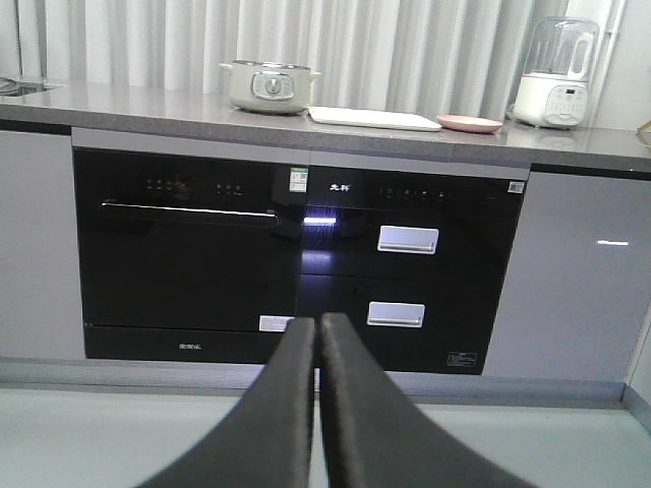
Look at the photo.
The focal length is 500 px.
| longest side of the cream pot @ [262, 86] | 0.23 m |
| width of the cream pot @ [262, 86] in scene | 0.13 m |
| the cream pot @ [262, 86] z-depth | 1.39 m |
